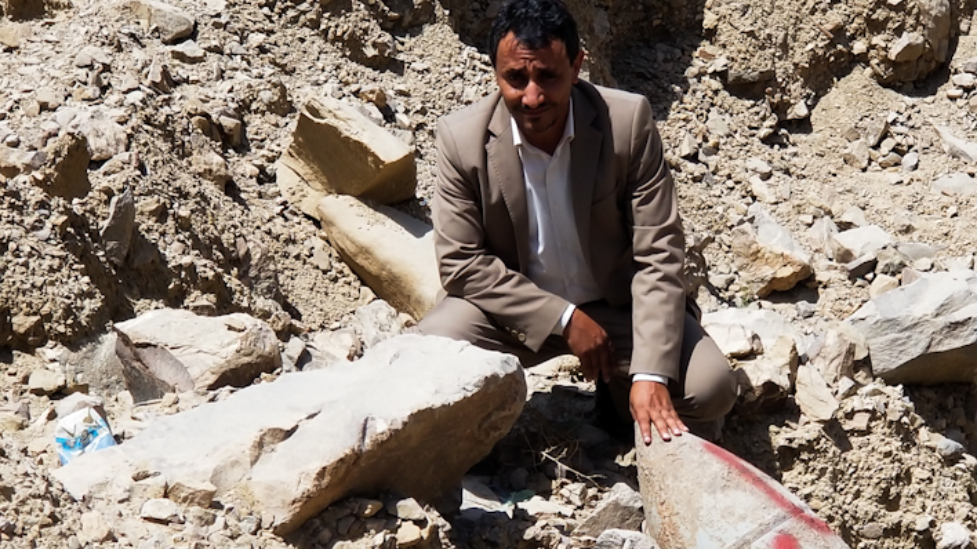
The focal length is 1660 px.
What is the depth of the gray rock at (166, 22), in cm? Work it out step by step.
Opposite edges: (129, 7), (194, 36)
Actual size ~ 23.8 cm
Size in pixels = sqrt((194 - 129)**2 + (36 - 7)**2) = 71 px
Depth = focal length * actual size / size in pixels = 1660 * 23.8 / 71 = 556.5 cm
